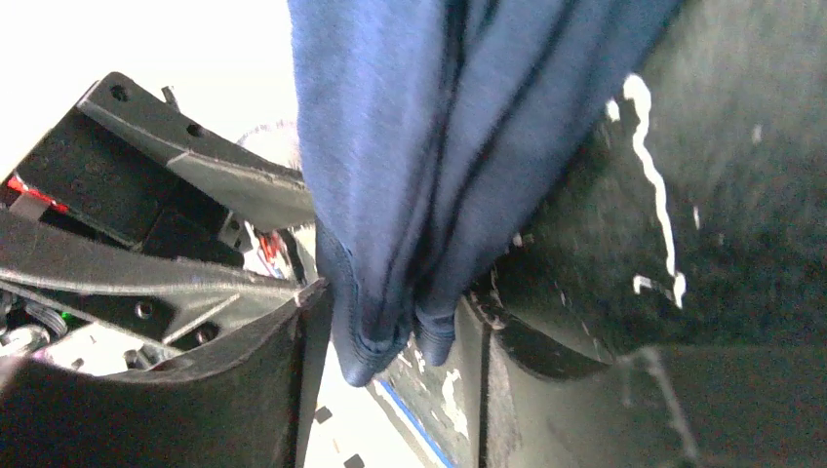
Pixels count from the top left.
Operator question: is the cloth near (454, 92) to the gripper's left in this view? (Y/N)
N
